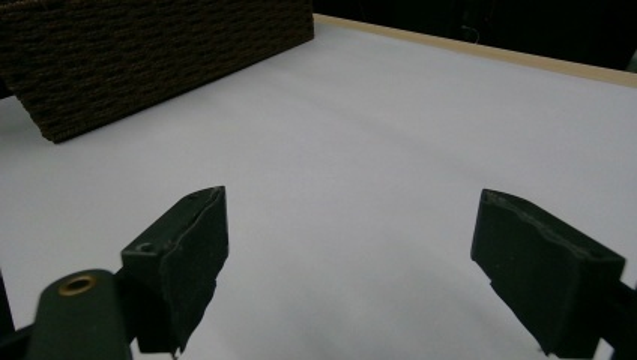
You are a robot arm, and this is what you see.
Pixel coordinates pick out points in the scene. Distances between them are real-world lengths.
Measured point to point, point x=588, y=125 and point x=235, y=96 are 355 millimeters apart.
Relative to the camera, point x=400, y=149 sits at a depth of 284 millimeters.
With point x=220, y=324 set to zero depth, point x=627, y=129 sits at 94 millimeters.
The camera sees point x=481, y=329 at a depth of 165 millimeters.
